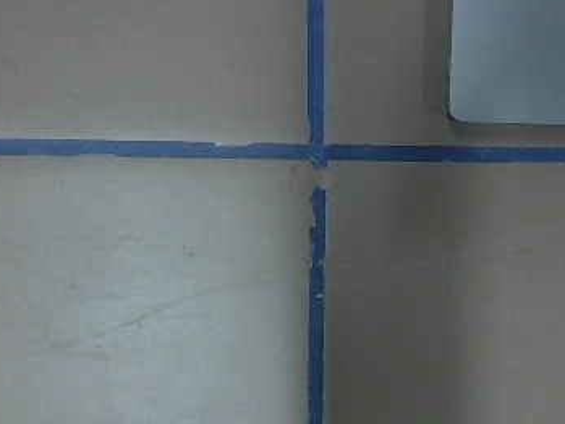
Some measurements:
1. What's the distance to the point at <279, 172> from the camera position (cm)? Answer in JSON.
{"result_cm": 47.5}
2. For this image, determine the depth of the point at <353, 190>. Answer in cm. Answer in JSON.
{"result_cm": 47.5}
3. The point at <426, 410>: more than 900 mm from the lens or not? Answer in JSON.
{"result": false}
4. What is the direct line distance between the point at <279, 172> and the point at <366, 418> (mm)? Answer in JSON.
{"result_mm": 173}
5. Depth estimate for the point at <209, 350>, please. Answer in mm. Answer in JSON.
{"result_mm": 492}
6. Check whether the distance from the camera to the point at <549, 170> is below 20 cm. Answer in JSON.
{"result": false}
